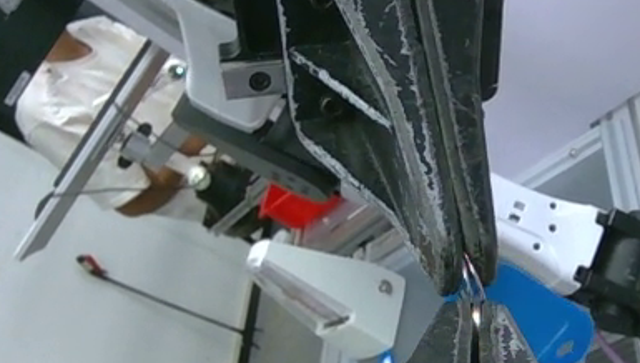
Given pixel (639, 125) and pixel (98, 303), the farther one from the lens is pixel (98, 303).
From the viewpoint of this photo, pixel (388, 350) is 3.0 feet away.
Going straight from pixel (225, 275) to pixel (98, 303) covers 1.9 feet.
